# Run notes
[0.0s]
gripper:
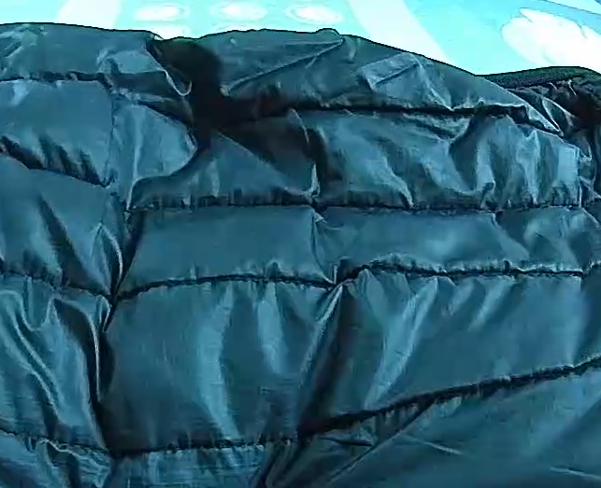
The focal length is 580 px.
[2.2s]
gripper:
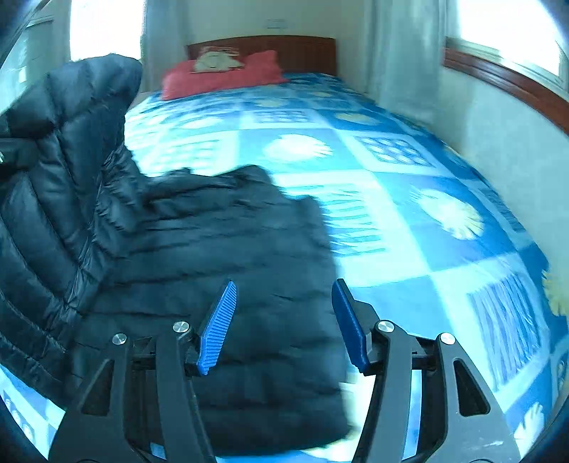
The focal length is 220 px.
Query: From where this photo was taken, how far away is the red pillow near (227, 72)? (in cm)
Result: 107.3 cm
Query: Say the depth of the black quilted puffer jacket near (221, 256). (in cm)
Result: 24.0 cm
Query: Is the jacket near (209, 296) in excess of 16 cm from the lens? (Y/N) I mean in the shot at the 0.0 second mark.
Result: N
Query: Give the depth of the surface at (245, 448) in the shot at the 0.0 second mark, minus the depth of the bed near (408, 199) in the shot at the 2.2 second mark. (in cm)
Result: -21.2 cm
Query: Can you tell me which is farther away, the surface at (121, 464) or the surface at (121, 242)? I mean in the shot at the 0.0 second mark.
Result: The surface at (121, 242)
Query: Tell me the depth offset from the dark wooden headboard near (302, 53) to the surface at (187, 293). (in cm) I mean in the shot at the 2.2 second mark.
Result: -105.9 cm
